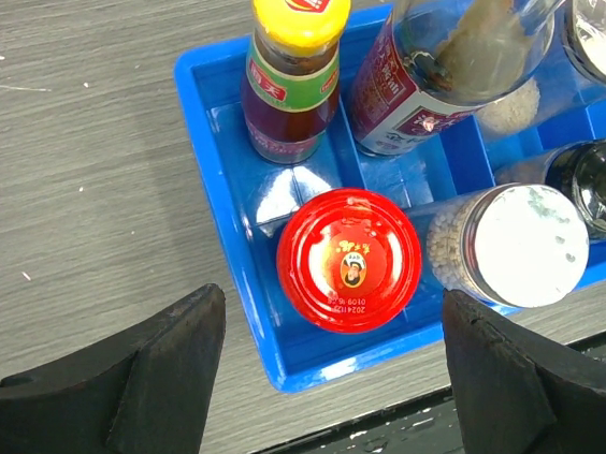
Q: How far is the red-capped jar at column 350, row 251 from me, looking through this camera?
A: 8.2 inches.
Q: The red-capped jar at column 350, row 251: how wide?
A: 2.5 inches.
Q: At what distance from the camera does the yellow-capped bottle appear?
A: 7.7 inches.
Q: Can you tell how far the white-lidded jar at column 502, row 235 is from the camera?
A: 8.1 inches.
